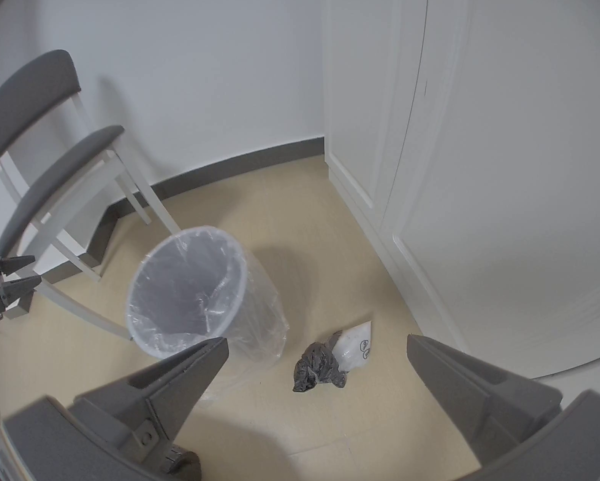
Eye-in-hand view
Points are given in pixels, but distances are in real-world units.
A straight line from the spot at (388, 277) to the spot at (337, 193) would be 14.8 inches long.
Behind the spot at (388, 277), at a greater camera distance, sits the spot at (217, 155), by 11.2 inches.
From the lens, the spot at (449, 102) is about 6.8 inches away.
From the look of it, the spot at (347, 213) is 26.2 inches from the camera.
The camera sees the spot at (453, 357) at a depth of 2.2 inches.
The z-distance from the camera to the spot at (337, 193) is 29.0 inches.
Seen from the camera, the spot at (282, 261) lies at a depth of 22.6 inches.
